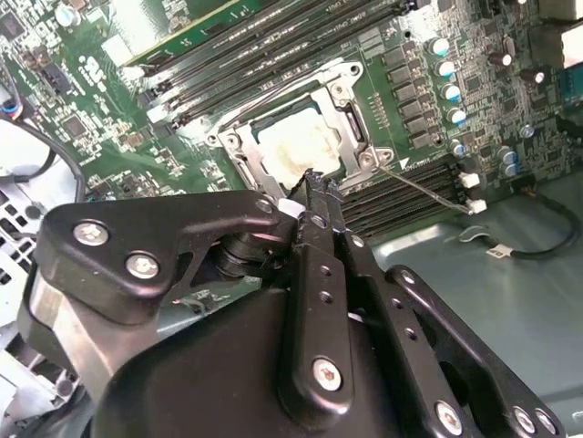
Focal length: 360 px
please estimate depth for the spot at (52, 303)
0.070 m
What's the straight distance from the chip at (301, 146) over to the thin metal locking lever at (434, 195)?
0.094 m
Please report the distance between the lens and the chip at (301, 146).
0.217 m
Please tell me the depth of the thin metal locking lever at (434, 195) as seen from the camera.
0.237 m
Tell me how far into the scene the spot at (439, 406) sits, measured from the camera.
0.066 m
